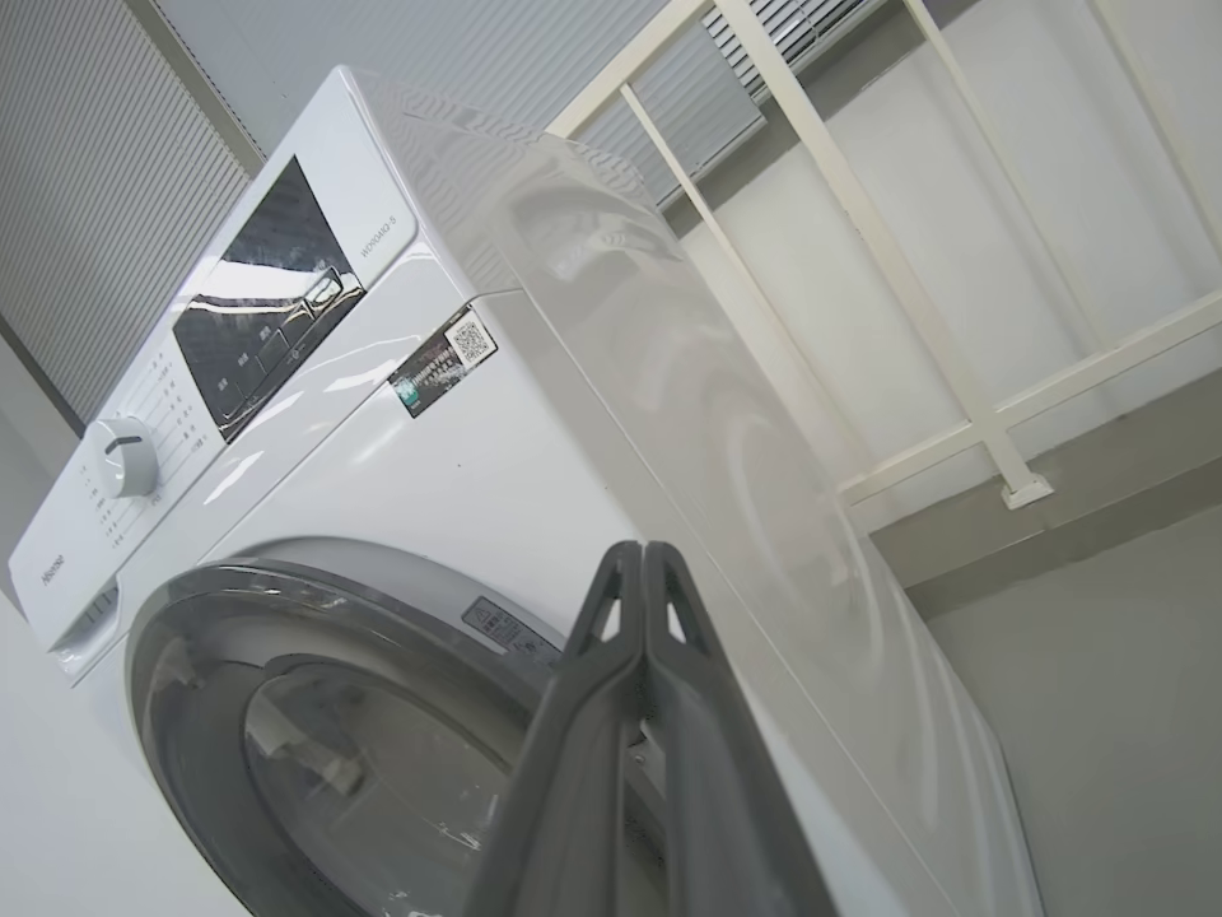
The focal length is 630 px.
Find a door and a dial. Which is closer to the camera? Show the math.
Door: at (321, 712), depth: about 47.2 cm
Dial: at (121, 455), depth: about 40.5 cm
Depths: 40.5 < 47.2
Answer: dial
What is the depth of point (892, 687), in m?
0.501
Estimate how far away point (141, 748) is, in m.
0.460
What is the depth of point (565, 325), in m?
0.345
